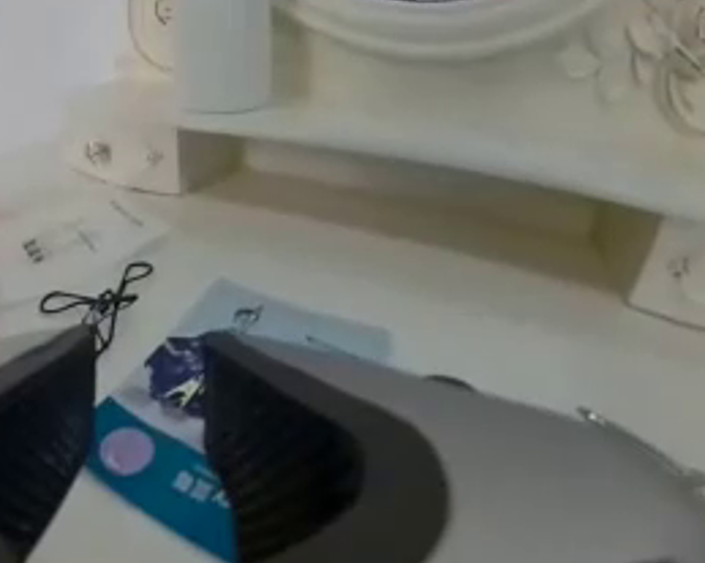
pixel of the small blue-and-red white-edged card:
not in this picture
pixel (17,308)–pixel (276,240) distance (centimetres):
20.2
pixel of the blue card:
(172,444)
